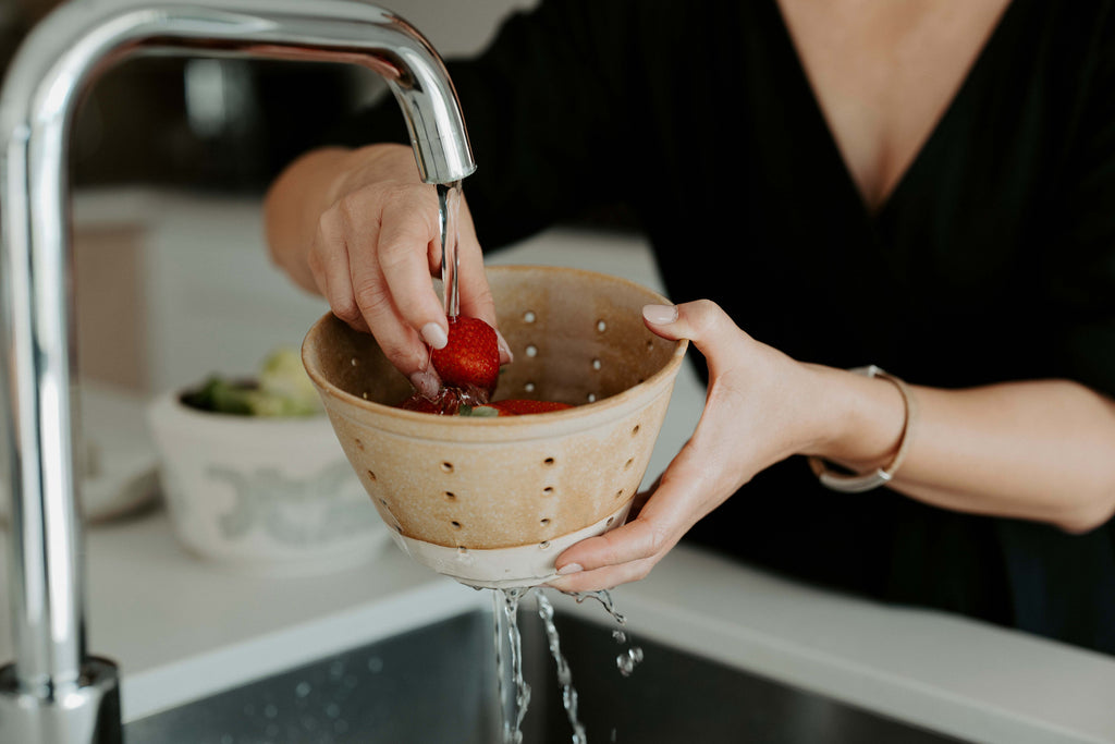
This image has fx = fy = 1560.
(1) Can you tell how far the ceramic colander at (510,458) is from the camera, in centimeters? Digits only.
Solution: 56.4
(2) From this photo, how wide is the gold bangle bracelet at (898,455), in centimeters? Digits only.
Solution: 6.3
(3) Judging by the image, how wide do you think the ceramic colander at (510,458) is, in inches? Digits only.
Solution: 5.3
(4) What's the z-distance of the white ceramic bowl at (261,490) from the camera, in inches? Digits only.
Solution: 34.4
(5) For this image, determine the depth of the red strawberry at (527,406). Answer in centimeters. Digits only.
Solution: 63.3
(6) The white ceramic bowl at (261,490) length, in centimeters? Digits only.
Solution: 14.2
